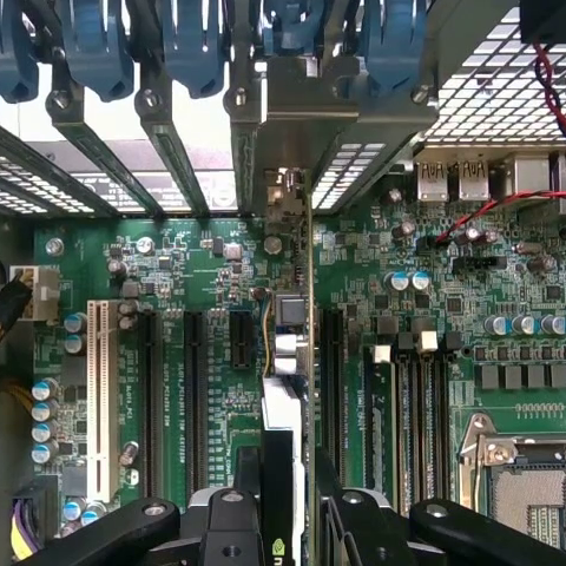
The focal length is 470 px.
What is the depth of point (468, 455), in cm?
20.7
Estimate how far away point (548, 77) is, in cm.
9.9
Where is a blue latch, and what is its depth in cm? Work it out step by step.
Position in the image: (94, 52)
Edges: (67, 54), (128, 43)
Size in pixels = √((128 - 67)² + (54 - 43)²) = 62 px
True size ≈ 1.2 cm
Depth = focal length · true size / size in pixels = 470 · 1.2 / 62 = 9.1 cm
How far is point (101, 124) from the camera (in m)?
0.117
